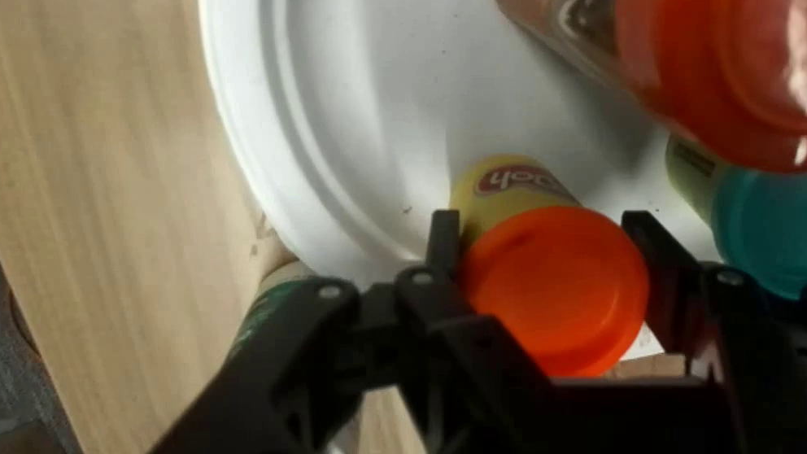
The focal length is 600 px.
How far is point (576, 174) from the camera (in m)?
0.195
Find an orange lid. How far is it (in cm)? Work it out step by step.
Position in the image: (551, 269)
Endpoints: (499, 225), (631, 344)
Size in the image = √((631 - 499)² + (344 - 225)²) = 178 px
Actual size ≈ 4.3 cm
Depth = focal length × actual size / size in the image = 600 × 4.3 / 178 = 14.5 cm
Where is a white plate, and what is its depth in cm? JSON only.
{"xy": [382, 82], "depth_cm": 18.2}
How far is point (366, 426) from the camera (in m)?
0.226
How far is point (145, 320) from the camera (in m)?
0.208
